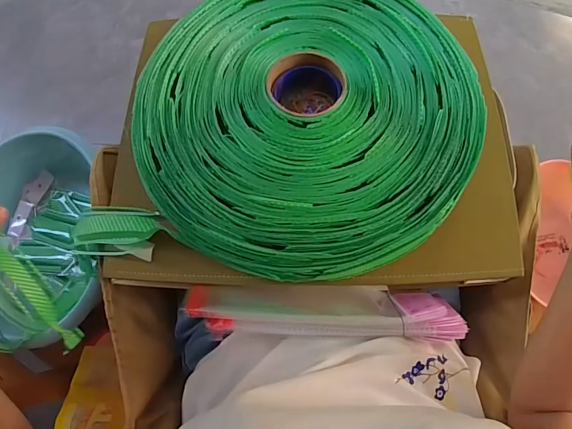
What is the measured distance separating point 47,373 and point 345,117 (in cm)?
52.7

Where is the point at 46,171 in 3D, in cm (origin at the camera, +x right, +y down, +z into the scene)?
(-42.8, -7.2, 65.2)

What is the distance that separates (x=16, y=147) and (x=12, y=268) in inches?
14.06

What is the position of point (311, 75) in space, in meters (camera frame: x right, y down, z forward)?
(0.027, -0.150, 0.433)

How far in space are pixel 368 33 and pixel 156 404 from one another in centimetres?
46.5

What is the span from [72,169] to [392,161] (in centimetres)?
56.4

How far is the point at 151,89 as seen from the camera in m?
0.411

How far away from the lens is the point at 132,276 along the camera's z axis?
423mm

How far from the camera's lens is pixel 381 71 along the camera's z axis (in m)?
0.406

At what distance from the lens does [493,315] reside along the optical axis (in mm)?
442

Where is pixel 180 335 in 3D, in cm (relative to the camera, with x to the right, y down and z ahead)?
(-12.5, 14.4, 46.7)

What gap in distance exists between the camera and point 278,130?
0.392 metres

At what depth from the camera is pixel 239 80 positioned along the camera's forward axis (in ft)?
1.342

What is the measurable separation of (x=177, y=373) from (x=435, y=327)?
11.15 inches

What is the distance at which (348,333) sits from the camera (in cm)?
37.3

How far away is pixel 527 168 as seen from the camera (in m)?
0.432

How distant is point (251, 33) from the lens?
1.397 feet
